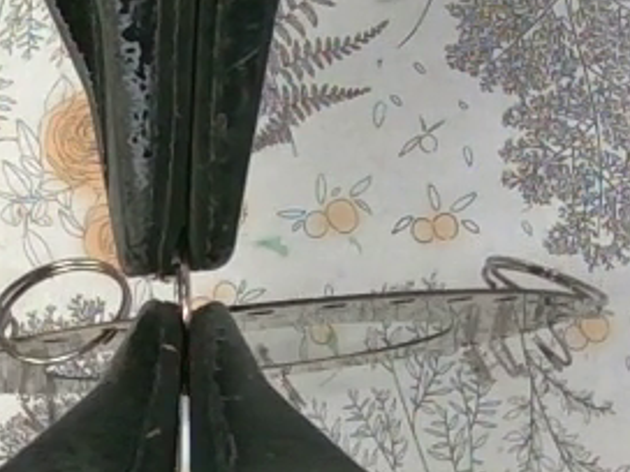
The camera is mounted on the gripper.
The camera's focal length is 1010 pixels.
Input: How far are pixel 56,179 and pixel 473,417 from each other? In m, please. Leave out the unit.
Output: 0.174
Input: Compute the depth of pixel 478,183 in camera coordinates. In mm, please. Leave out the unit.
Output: 371
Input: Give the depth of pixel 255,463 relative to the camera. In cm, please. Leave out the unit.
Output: 8.7
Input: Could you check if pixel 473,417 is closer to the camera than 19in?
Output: yes
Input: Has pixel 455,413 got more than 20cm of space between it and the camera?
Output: yes
